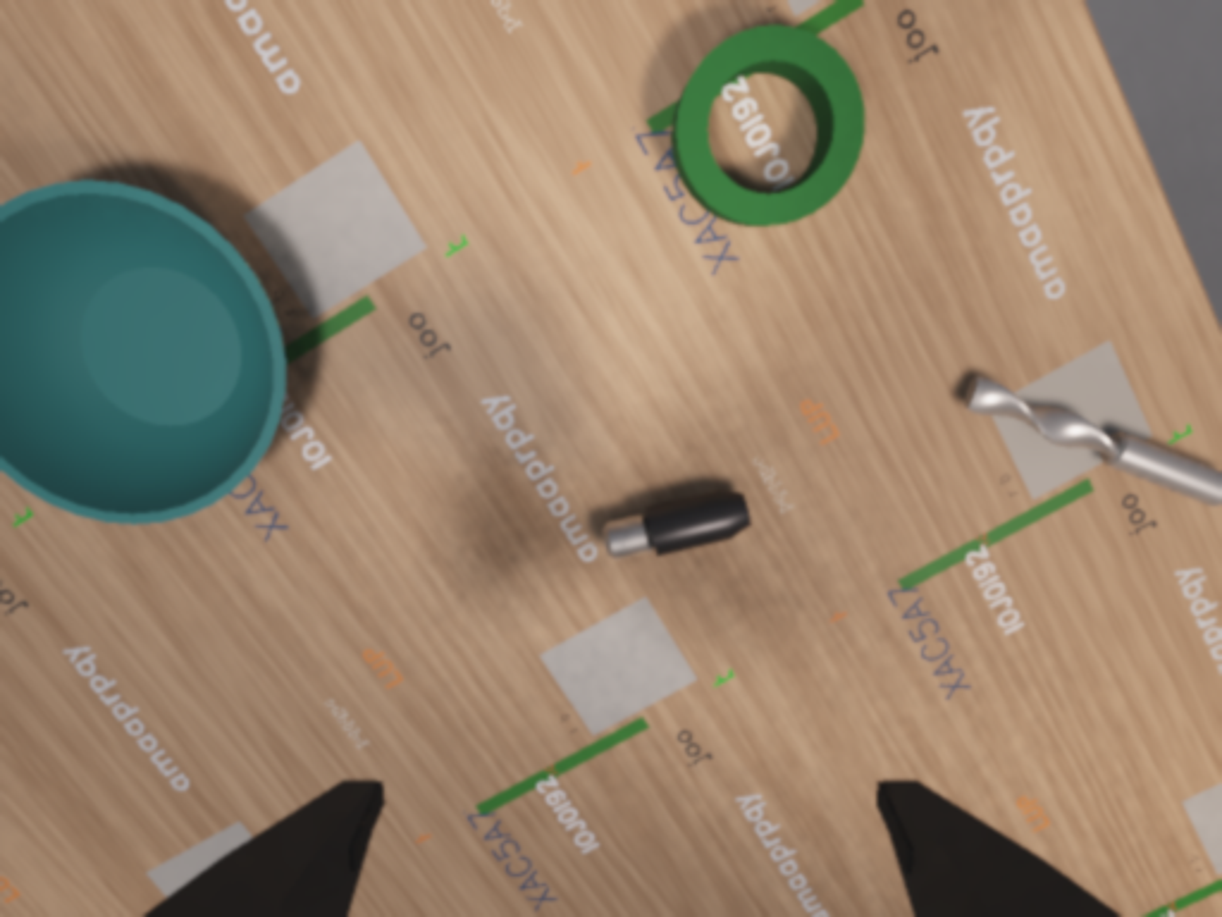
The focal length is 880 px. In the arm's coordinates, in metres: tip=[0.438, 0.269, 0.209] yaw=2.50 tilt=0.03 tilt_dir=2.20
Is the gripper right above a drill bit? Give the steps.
Drill bit: at (1111, 447)
Going straight down, the gripper lands at: (617, 559)
Offset right in the image ≈ 0.142 m
Offset up in the image ≈ 0.037 m
Image right, in the arm's axes = (cos(yaw), sin(yaw)) = (cos(2.50), sin(2.50)) = (-0.801, 0.598)
Image up, in the arm's axes = (-sin(yaw), cos(yaw)) = (-0.598, -0.801)
Move = offset right × image right + offset up × image up = 0.142 × (-0.801, 0.598) + 0.037 × (-0.598, -0.801) = (-0.136, 0.055) m
Goal = tip + move = (0.438, 0.269) + (-0.136, 0.055) = (0.302, 0.324) m
Length of the move = √((-0.136)² + 0.055²) = 0.147 m
Lined up (within 0.02 m)? 0.147 ≥ 0.02, so no
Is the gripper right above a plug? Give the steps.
Plug: at (679, 524)
Going straight down, the gripper lands at: (617, 559)
Offset right in the image ≈ 0.018 m
Offset up in the image ≈ 0.016 m
Image right, in the arm's axes = (cos(yaw), sin(yaw)) = (cos(2.50), sin(2.50)) = (-0.801, 0.598)
Image up, in the arm's axes = (-sin(yaw), cos(yaw)) = (-0.598, -0.801)
Move = offset right × image right + offset up × image up = 0.018 × (-0.801, 0.598) + 0.016 × (-0.598, -0.801) = (-0.024, -0.002) m
Goal = tip + move = (0.438, 0.269) + (-0.024, -0.002) = (0.414, 0.267) m
Length of the move = √((-0.024)² + (-0.002)²) = 0.024 m
Lined up (within 0.02 m)? 0.024 ≥ 0.02, so no
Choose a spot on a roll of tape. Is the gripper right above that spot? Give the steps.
Roll of tape: at (819, 91)
Going straight down, the gripper lands at: (617, 559)
Offset right in the image ≈ 0.053 m
Offset up in the image ≈ 0.132 m
Image right, in the arm's axes = (cos(yaw), sin(yaw)) = (cos(2.50), sin(2.50)) = (-0.801, 0.598)
Image up, in the arm's axes = (-sin(yaw), cos(yaw)) = (-0.598, -0.801)
Move = offset right × image right + offset up × image up = 0.053 × (-0.801, 0.598) + 0.132 × (-0.598, -0.801) = (-0.121, -0.074) m
Goal = tip + move = (0.438, 0.269) + (-0.121, -0.074) = (0.317, 0.195) m
Length of the move = √((-0.121)² + (-0.074)²) = 0.142 m
Lined up (within 0.02 m)? 0.142 ≥ 0.02, so no
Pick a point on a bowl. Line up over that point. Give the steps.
Bowl: at (130, 354)
Going straight down, the gripper lands at: (617, 559)
Offset right in the image ≈ -0.138 m
Offset up in the image ≈ 0.065 m
Image right, in the arm's axes = (cos(yaw), sin(yaw)) = (cos(2.50), sin(2.50)) = (-0.801, 0.598)
Image up, in the arm's axes = (-sin(yaw), cos(yaw)) = (-0.598, -0.801)
Move = offset right × image right + offset up × image up = -0.138 × (-0.801, 0.598) + 0.065 × (-0.598, -0.801) = (0.072, -0.135) m
Goal = tip + move = (0.438, 0.269) + (0.072, -0.135) = (0.510, 0.134) m
Length of the move = √(0.072² + (-0.135)²) = 0.153 m
Already lined up (within 0.02 m)? 0.153 ≥ 0.02, so no
